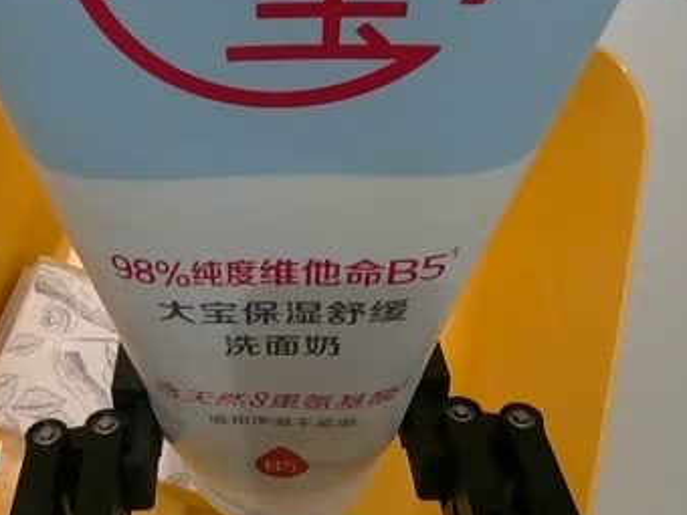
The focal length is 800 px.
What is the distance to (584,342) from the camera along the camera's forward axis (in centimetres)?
26.0

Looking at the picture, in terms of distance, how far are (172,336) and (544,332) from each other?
0.192 m

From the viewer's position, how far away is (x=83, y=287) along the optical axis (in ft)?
0.923

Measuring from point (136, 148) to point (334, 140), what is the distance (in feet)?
0.070

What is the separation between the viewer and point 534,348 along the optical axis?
29.1cm

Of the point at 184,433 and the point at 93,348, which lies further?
the point at 93,348

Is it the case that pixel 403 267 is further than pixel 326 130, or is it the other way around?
pixel 403 267

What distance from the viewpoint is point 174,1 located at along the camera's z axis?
2.74 inches

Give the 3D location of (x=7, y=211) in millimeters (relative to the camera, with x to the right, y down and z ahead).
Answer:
(-116, -16, 263)

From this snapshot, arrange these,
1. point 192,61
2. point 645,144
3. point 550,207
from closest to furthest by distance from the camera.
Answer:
point 192,61 < point 645,144 < point 550,207

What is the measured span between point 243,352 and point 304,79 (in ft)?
0.192

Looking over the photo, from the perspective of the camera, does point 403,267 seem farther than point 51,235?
No

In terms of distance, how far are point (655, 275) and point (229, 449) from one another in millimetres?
310

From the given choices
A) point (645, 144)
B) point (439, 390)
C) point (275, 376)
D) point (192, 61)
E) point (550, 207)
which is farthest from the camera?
point (550, 207)

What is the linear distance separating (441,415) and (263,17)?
108 mm

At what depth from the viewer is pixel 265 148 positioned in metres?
0.086

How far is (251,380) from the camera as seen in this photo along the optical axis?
0.441 ft

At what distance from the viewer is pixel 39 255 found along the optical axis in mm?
304

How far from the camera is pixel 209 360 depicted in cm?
12.8

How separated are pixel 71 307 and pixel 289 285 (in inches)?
7.56

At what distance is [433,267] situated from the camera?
11.0cm

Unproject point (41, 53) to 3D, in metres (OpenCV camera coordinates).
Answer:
(-0.029, -0.020, 0.074)

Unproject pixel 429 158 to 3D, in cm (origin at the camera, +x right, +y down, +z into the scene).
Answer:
(0.9, -1.1, 9.0)
